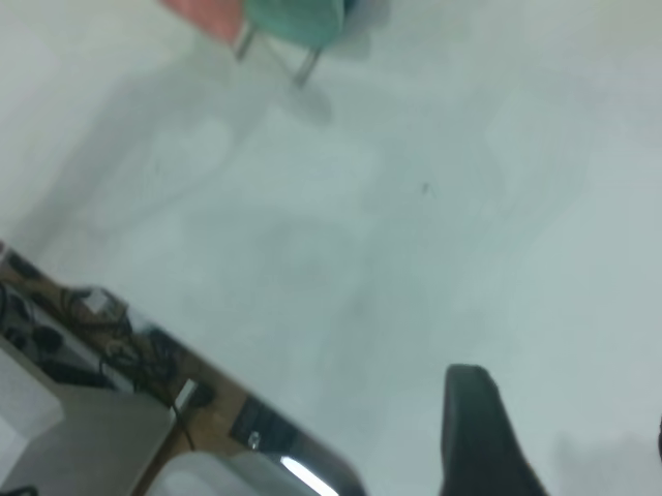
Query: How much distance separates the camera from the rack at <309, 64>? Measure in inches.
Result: 25.6 inches
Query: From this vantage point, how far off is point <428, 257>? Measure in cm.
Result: 54.6 centimetres
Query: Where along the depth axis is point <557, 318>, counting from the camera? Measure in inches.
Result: 19.5 inches
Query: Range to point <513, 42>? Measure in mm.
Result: 577 millimetres
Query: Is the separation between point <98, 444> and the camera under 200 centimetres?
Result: yes
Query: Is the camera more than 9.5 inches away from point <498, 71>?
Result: yes
